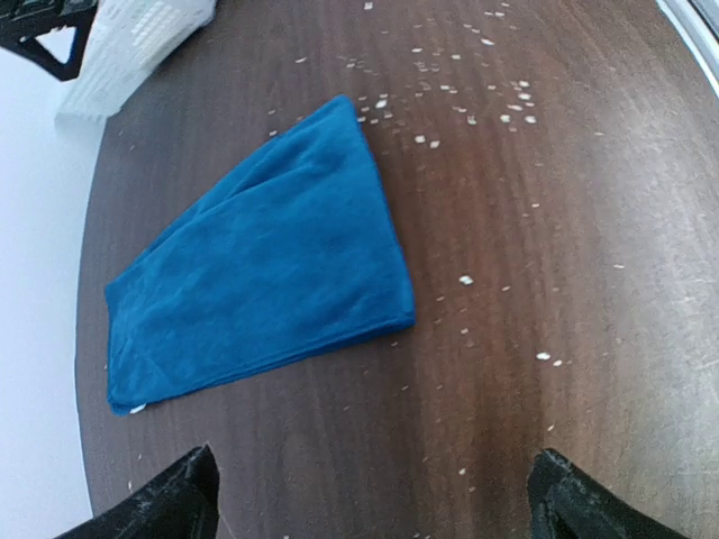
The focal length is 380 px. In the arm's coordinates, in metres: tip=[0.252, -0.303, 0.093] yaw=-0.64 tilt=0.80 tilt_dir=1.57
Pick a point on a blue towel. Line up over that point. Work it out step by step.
Blue towel: pixel (281, 270)
Where the gripper would land: (466, 425)
Error right in the picture ≈ -0.105 m
Error up in the picture ≈ 0.082 m
Picture right, in the arm's axes = (cos(yaw), sin(yaw)) = (cos(-0.64), sin(-0.64)) = (0.802, -0.597)
Picture up, in the arm's axes = (-sin(yaw), cos(yaw)) = (0.597, 0.802)
Move = error right × picture right + error up × picture up = -0.105 × (0.802, -0.597) + 0.082 × (0.597, 0.802) = (-0.035, 0.128) m
New position = tip + move = (0.252, -0.303) + (-0.035, 0.128) = (0.217, -0.175) m
Distance to move = √((-0.035)² + 0.128²) = 0.133 m
Already lined up (within 0.02 m)? 0.133 ≥ 0.02, so no
